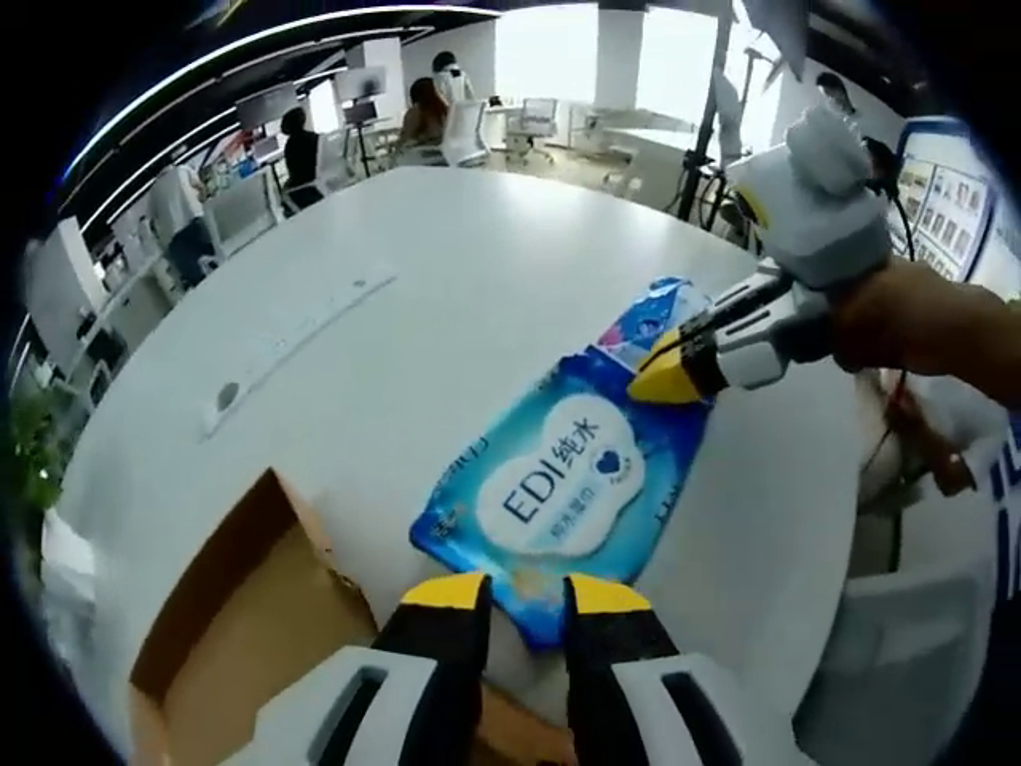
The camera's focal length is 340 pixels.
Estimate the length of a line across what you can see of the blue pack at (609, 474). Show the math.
Physical size ≈ 11.8 cm
Opposite edges: (531, 391), (661, 528)
Size in pixels = sqrt((661 - 531)^2 + (528 - 391)^2) = 189 px
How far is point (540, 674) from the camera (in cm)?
15.5
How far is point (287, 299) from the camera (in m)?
0.362
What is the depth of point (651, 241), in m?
0.428
